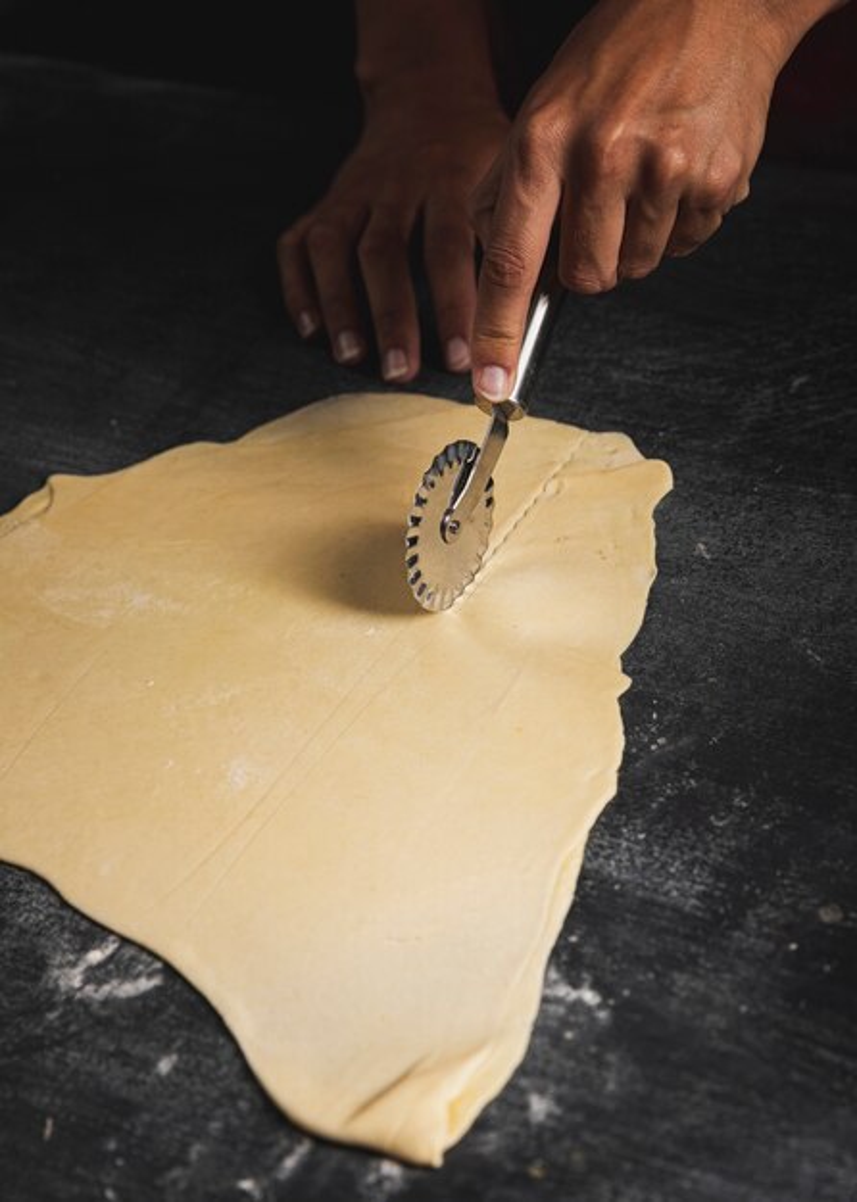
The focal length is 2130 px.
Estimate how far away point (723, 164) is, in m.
0.693
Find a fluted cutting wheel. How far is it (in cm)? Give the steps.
Location: (427, 538)
Edges: (435, 609), (462, 438)
Span in the image = √((462 - 435)² + (609 - 438)²) = 173 px
Physical span ≈ 5.6 cm
Depth = focal length · physical span / span in the image = 2130 · 5.6 / 173 = 68.9 cm
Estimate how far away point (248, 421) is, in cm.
82.1
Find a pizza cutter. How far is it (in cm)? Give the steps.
Location: (471, 475)
Edges: (421, 601), (556, 275)
Span in the image = √((556 - 421)² + (601 - 275)²) = 353 px
Physical span ≈ 11.3 cm
Depth = focal length · physical span / span in the image = 2130 · 11.3 / 353 = 68.2 cm
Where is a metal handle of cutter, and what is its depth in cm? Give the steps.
Location: (510, 406)
Edges: (448, 540), (552, 256)
Span in the image = √((552 - 448)² + (540 - 256)²) = 302 px
Physical span ≈ 9.6 cm
Depth = focal length · physical span / span in the image = 2130 · 9.6 / 302 = 67.7 cm
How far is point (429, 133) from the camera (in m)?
0.878
